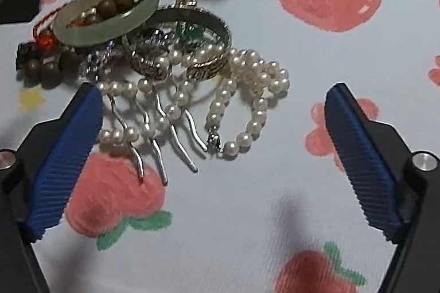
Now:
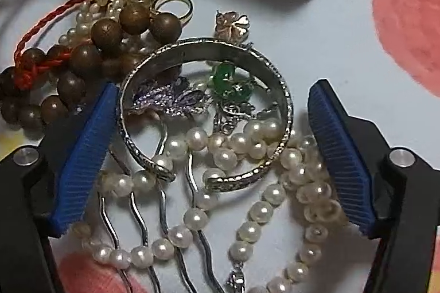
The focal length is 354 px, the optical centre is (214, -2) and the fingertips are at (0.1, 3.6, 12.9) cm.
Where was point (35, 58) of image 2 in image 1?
[49, 34]
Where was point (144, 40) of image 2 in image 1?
[130, 14]
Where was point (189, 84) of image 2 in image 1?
[162, 32]
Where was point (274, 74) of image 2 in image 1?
[216, 18]
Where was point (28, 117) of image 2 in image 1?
[49, 69]
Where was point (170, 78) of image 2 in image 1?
[151, 32]
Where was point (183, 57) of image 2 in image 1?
[157, 21]
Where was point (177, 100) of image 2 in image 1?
[156, 40]
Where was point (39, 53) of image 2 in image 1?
[51, 31]
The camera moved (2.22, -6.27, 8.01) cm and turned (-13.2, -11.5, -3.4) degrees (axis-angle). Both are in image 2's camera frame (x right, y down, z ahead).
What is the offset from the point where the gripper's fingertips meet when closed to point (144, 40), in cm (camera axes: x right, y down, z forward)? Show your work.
Same point in image 1: (130, 14)
Lens distortion: small
Corrected for the turn = (130, 14) rotated by (13.2, 11.5, 3.4) degrees = (204, -71)
Parallax in y = -71 - 40 = -111 px
Pixels from centre = -71 - (-2) = -69 px
Depth = (focal length × move down - pixels from centre × move ahead) / parallax = (354 × (-6.27) - (-69) × 8.01) / (-111) = (-2219.58 - (-552.69)) / (-111) = -1666.89 / (-111) = 15.0 cm
Right of the camera = (x - centre x) × depth / focal length = (144 - 214) × 15.0 / 354 = -3.0 cm
Down from the camera = (y - centre y) × depth / focal length = (40 - (-2)) × 15.0 / 354 = 1.8 cm
From the fingertips = (right, down, depth) - fingertips = (-3.0, 1.8, 15.0) - (0.1, 3.6, 12.9) = (-3.1, -1.8, 2.1) cm
Between the fingers? no
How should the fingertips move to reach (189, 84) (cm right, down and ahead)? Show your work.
Same point in image 1: (162, 32)
Lens distortion: small
Corrected for the turn = (162, 32) rotated by (13.2, 11.5, 3.4) degrees = (234, -51)
Parallax in y = -51 - 84 = -135 px
Pixels from centre = -51 - (-2) = -49 px
Depth = (focal length × move down - pixels from centre × move ahead) / parallax = (354 × (-6.27) - (-49) × 8.01) / (-135) = (-2219.58 - (-392.49)) / (-135) = -1827.09 / (-135) = 13.5 cm
Right of the camera = (x - centre x) × depth / focal length = (189 - 214) × 13.5 / 354 = -1.0 cm
Down from the camera = (y - centre y) × depth / focal length = (84 - (-2)) × 13.5 / 354 = 3.3 cm
From the fingertips = (right, down, depth) - fingertips = (-1.0, 3.3, 13.5) - (0.1, 3.6, 12.9) = (-1.1, -0.3, 0.6) cm
Between the fingers? maybe
